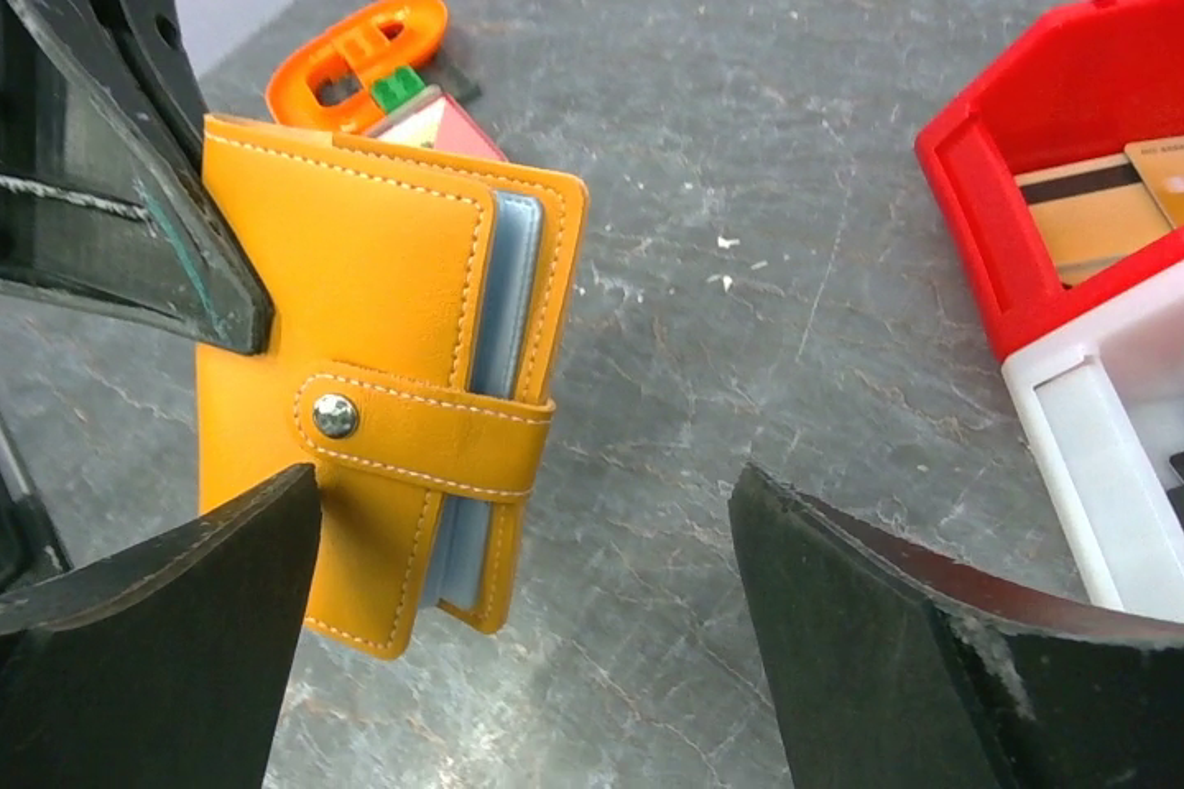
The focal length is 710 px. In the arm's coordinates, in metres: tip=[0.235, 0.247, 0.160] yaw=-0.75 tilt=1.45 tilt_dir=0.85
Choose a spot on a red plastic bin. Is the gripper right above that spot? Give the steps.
Red plastic bin: at (1114, 74)
Where the gripper would land: (525, 476)
Error right in the picture ≈ 0.213 m
Error up in the picture ≈ 0.192 m
Picture right, in the arm's axes = (cos(yaw), sin(yaw)) = (cos(-0.75), sin(-0.75)) = (0.732, -0.682)
Picture up, in the arm's axes = (-sin(yaw), cos(yaw)) = (0.682, 0.732)
Move = error right * picture right + error up * picture up = 0.213 * (0.732, -0.682) + 0.192 * (0.682, 0.732) = (0.287, -0.005) m
Goal = tip + move = (0.235, 0.247) + (0.287, -0.005) = (0.522, 0.242) m
Length of the move = sqrt(0.287^2 + (-0.005)^2) = 0.287 m
Lined up (within 0.02 m)? 0.287 >= 0.02, so no
